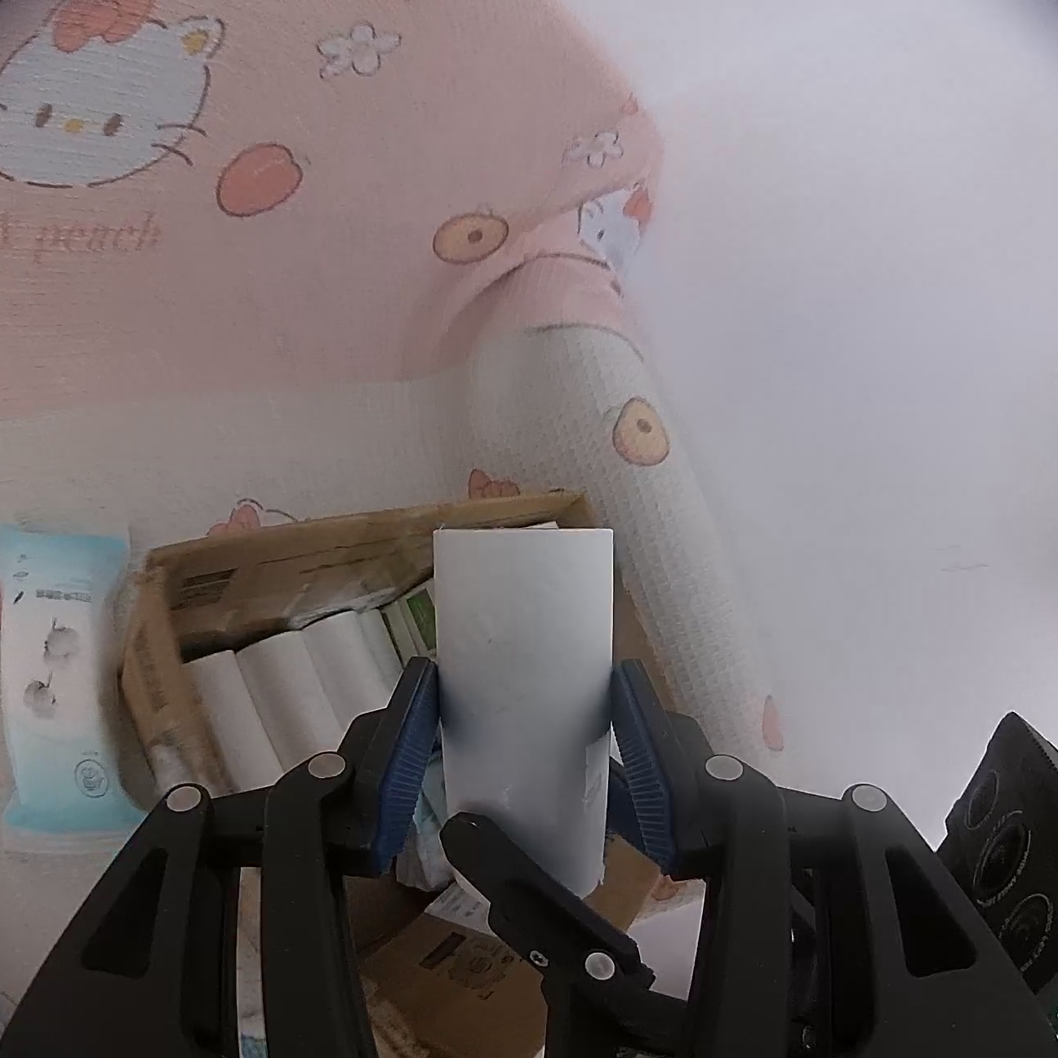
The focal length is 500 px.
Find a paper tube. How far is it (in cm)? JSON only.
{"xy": [522, 598], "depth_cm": 10.0}
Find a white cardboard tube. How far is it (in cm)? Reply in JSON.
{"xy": [336, 642], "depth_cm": 26.7}
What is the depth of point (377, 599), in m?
0.30
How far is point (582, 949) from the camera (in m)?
0.08
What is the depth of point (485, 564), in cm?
10.0
